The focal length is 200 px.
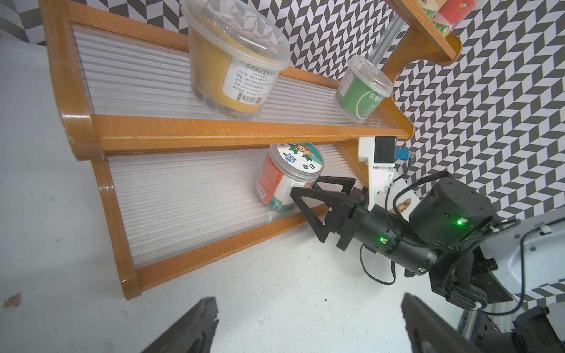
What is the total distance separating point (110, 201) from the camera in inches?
7.48

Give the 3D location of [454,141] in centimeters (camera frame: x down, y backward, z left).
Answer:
(-13.3, -60.2, -47.7)

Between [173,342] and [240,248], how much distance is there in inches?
7.36

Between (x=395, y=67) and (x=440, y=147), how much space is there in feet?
1.155

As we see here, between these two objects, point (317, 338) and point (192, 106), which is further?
point (317, 338)

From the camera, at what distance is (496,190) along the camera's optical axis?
556 millimetres

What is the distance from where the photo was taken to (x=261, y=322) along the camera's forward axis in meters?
0.238

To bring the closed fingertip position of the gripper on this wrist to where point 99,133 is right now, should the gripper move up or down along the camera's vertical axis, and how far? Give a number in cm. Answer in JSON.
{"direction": "up", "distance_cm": 7.8}

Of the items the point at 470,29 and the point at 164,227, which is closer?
the point at 164,227

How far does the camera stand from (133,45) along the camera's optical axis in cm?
17.5

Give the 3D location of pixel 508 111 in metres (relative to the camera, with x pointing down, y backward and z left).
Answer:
(-0.187, -0.506, -0.540)

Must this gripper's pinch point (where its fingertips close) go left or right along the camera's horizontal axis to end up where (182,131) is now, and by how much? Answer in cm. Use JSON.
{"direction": "left", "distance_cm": 8.0}

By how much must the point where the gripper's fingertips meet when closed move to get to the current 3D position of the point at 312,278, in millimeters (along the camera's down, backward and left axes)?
(79, -209, -23)

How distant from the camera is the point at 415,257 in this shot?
0.843ft

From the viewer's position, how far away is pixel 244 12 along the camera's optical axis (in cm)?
16.0

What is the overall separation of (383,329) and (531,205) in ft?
1.776

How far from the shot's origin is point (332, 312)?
0.288m

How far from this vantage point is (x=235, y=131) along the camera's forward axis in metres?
0.165

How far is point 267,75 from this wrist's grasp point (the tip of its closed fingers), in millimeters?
153

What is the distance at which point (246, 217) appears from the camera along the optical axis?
30.3cm

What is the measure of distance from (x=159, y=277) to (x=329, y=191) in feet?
0.682

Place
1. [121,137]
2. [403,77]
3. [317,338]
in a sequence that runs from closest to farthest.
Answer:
[121,137] < [317,338] < [403,77]

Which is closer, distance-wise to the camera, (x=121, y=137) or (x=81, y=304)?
(x=121, y=137)

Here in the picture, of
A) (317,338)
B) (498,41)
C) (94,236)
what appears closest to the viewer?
(94,236)

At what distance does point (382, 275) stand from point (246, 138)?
0.348m

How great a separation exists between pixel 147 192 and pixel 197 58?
0.191 meters

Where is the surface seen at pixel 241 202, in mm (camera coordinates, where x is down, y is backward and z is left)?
(23, -314, 88)
